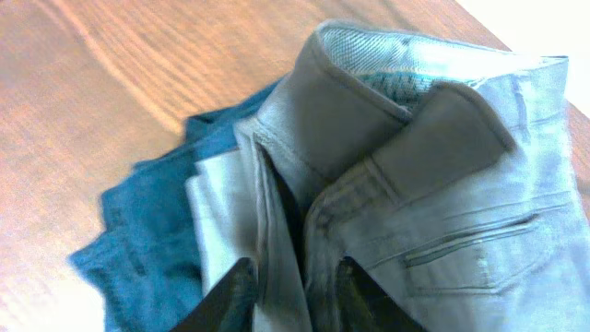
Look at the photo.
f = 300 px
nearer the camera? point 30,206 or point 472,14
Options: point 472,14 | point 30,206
point 30,206
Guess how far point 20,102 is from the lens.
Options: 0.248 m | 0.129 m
0.248 m
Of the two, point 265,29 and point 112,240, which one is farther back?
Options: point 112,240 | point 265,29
point 265,29
